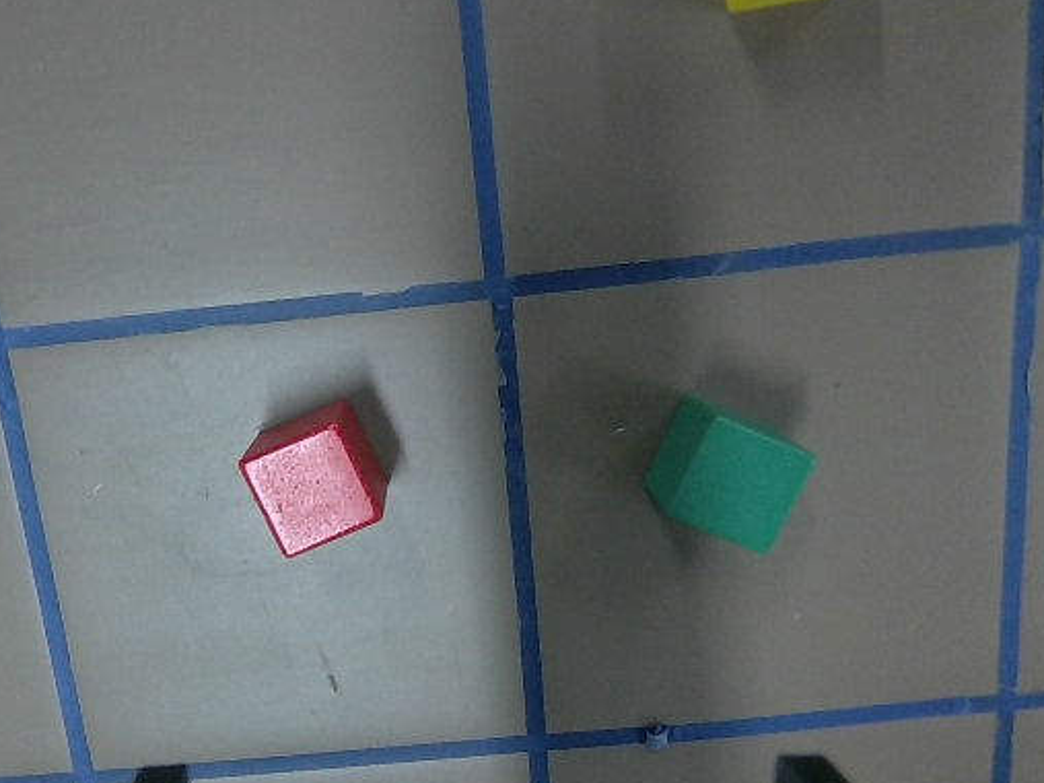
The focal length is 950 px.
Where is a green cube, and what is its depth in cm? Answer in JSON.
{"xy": [727, 477], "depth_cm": 41.9}
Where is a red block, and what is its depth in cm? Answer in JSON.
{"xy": [316, 474], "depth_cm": 41.7}
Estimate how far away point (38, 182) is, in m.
0.432
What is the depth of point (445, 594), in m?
0.481
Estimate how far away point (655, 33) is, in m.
0.412
